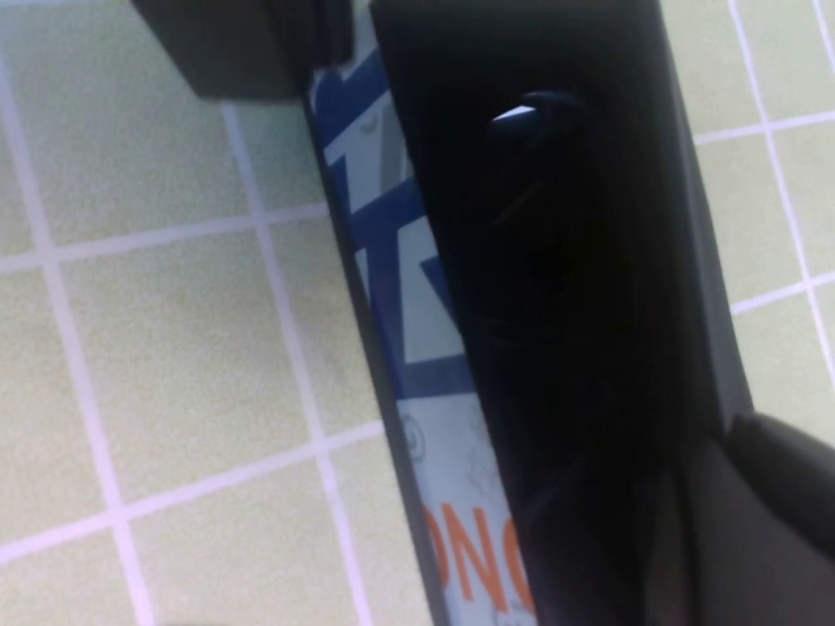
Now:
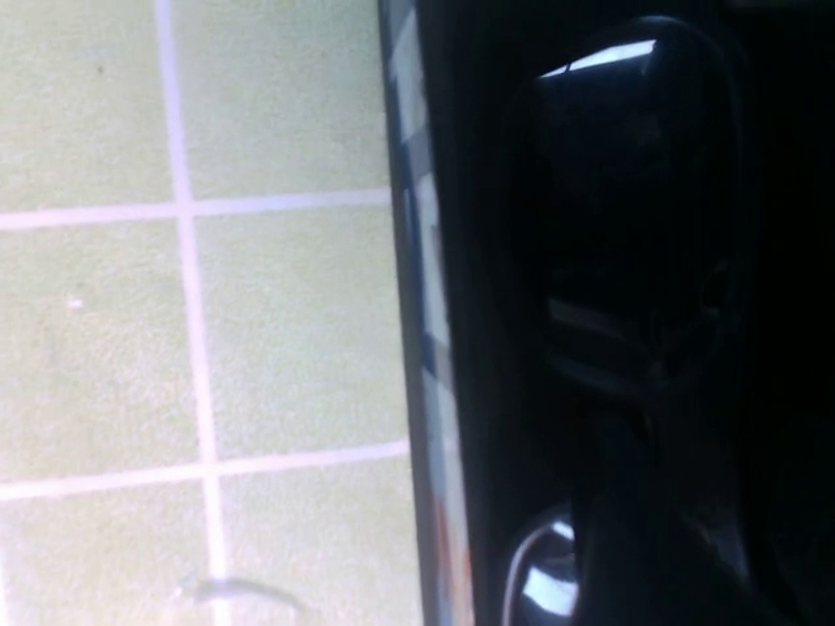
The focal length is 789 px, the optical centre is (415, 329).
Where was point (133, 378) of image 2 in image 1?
[20, 436]
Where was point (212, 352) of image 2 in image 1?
[100, 394]
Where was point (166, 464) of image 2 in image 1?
[70, 520]
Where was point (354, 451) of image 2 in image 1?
[261, 464]
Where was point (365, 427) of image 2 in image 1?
[267, 438]
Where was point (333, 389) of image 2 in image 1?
[230, 407]
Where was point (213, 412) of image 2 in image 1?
[112, 455]
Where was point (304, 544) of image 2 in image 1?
[229, 569]
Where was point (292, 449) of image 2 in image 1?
[201, 475]
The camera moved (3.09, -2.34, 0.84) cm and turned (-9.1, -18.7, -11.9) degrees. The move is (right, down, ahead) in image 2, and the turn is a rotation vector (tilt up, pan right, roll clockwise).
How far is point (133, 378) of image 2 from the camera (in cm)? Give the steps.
Same point in image 1: (20, 436)
Lens distortion: small
Without the rotation = (20, 436) rotated by (9.1, 18.7, 11.9) degrees = (305, 255)
Parallax in x = 305 - 133 = 172 px
Pixels from centre = 305 - 415 = -110 px
Depth = (focal length * move right - pixels from centre * move ahead) / parallax = (789 * 3.09 - (-110) * 0.84) / 172 = (2438.01 - (-92.4)) / 172 = 2530.41 / 172 = 14.7 cm
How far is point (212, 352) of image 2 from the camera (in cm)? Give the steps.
Same point in image 1: (100, 394)
Lens distortion: small
Without the rotation = (100, 394) rotated by (9.1, 18.7, 11.9) degrees = (377, 232)
Parallax in x = 377 - 212 = 165 px
Pixels from centre = 377 - 415 = -38 px
Depth = (focal length * move right - pixels from centre * move ahead) / parallax = (789 * 3.09 - (-38) * 0.84) / 165 = (2438.01 - (-31.92)) / 165 = 2469.93 / 165 = 15.0 cm
